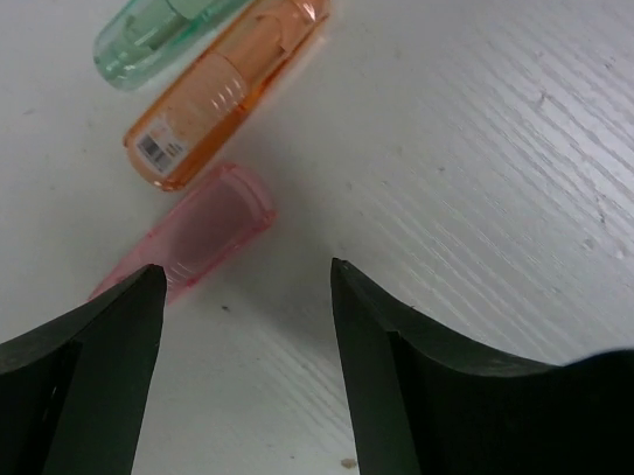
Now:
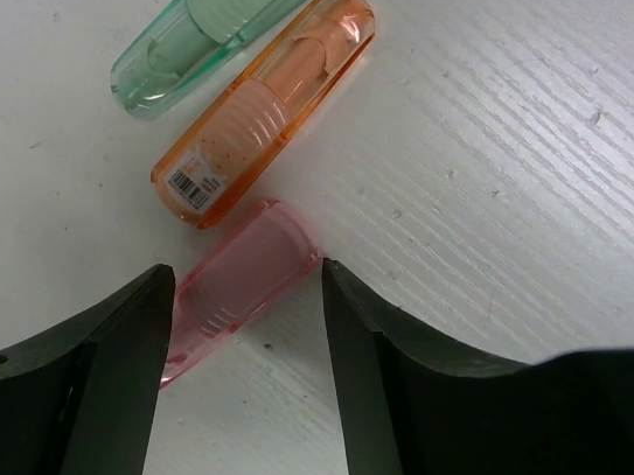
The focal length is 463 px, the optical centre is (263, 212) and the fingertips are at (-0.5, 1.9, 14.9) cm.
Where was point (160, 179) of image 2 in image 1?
[131, 143]
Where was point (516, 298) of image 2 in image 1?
[459, 273]
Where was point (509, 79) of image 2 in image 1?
[458, 61]
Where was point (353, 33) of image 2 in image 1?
[309, 13]
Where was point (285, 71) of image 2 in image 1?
[245, 47]
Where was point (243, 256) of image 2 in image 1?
[199, 216]
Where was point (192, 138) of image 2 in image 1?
[159, 106]
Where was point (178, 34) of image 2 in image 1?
[152, 11]
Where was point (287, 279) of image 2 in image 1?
[241, 238]
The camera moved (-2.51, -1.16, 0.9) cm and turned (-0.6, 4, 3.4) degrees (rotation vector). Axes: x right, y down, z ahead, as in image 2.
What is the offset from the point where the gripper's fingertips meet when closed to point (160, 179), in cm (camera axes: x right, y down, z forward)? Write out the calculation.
Match in image 1: (131, 143)
Lens distortion: small
With the camera's turn undone = (131, 143) rotated by (0.6, -4, -3.4) degrees = (91, 146)
Disparity in x = 91 - 160 = -69 px
Pixels from centre = 91 - 263 = -172 px
Depth = (focal length × move right - pixels from centre × move ahead) / disparity = (463 × (-2.51) - (-172) × 0.9) / (-69) = (-1162.13 - (-154.8)) / (-69) = -1007.33 / (-69) = 14.6 cm
Right of the camera = (x - centre x) × depth / focal length = (160 - 263) × 14.6 / 463 = -3.2 cm
Down from the camera = (y - centre y) × depth / focal length = (179 - 212) × 14.6 / 463 = -1.0 cm
From the fingertips = (right, down, depth) - fingertips = (-3.2, -1.0, 14.6) - (-0.5, 1.9, 14.9) = (-2.7, -2.9, -0.3) cm
If I closed now, would that point be between the fingertips? no
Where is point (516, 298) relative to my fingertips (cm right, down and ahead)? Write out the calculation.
Match in image 1: (459, 273)
Lens distortion: small
With the camera's turn undone = (459, 273) rotated by (0.6, -4, -3.4) degrees = (425, 256)
Disparity in x = 425 - 516 = -91 px
Pixels from centre = 425 - 263 = 162 px
Depth = (focal length × move right - pixels from centre × move ahead) / disparity = (463 × (-2.51) - 162 × 0.9) / (-91) = (-1162.13 - 145.8) / (-91) = -1307.93 / (-91) = 14.4 cm
Right of the camera = (x - centre x) × depth / focal length = (516 - 263) × 14.4 / 463 = 7.9 cm
Down from the camera = (y - centre y) × depth / focal length = (298 - 212) × 14.4 / 463 = 2.7 cm
From the fingertips = (right, down, depth) - fingertips = (7.9, 2.7, 14.4) - (-0.5, 1.9, 14.9) = (8.4, 0.8, -0.5) cm
If I closed now, would that point be between the fingertips? no
